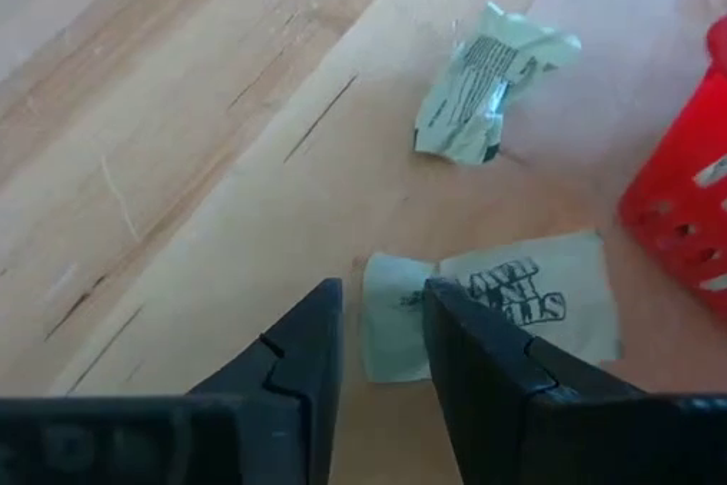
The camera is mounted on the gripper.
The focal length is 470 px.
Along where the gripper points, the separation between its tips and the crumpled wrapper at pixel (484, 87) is 1.5 inches.
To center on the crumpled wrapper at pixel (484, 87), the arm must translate right.
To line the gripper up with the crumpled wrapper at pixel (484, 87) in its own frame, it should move 1.1 inches right and 1.8 inches up.
